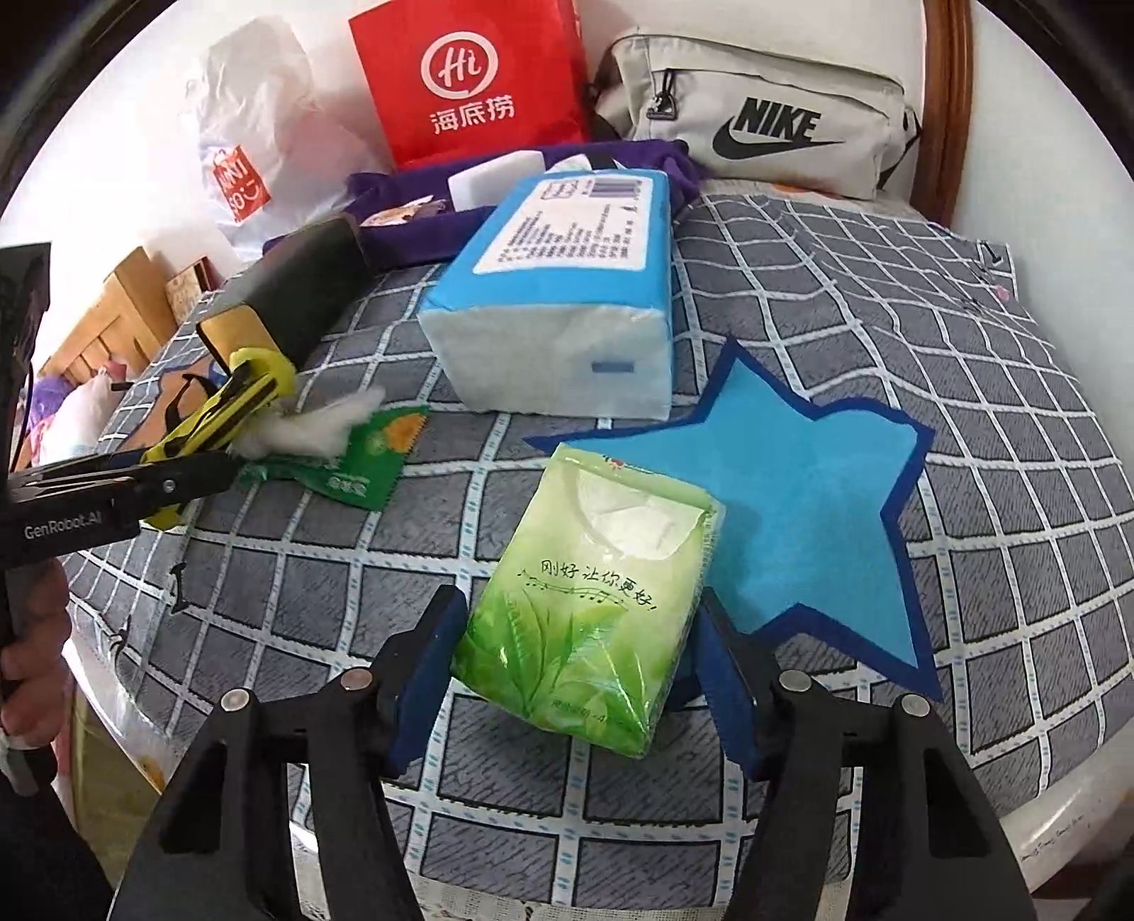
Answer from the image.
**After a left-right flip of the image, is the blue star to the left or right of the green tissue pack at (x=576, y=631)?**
left

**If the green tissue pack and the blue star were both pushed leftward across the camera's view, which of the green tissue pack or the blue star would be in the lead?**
the green tissue pack

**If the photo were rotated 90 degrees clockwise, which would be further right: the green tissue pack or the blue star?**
the blue star

